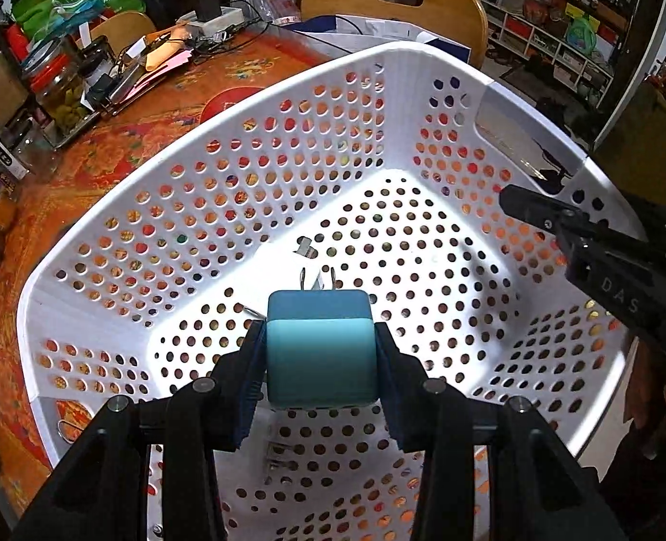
Prompt: Can you tell if the surface at (412,21) is more than 30 inches away from the camera? (yes/no)
Response: No

Prompt: Can you tell if the teal charger at (321,349) is more than 10 inches away from the camera? (yes/no)
Response: No

Prompt: Can you tell if the surface at (124,224) is more than 3 inches away from the camera? (yes/no)
Response: Yes

Prompt: Can you tell if the white basket at (211,151) is more than 3 inches away from the camera? (yes/no)
Response: Yes

Prompt: Can you tell if the surface at (554,358) is more than 2 inches away from the camera? (yes/no)
Response: Yes

Prompt: Can you tell if the surface at (105,52) is more than 7 inches away from the camera? (yes/no)
Response: Yes

Prompt: Is the camera closer to the surface at (213,193) than to the surface at (327,207)? (yes/no)
Response: Yes

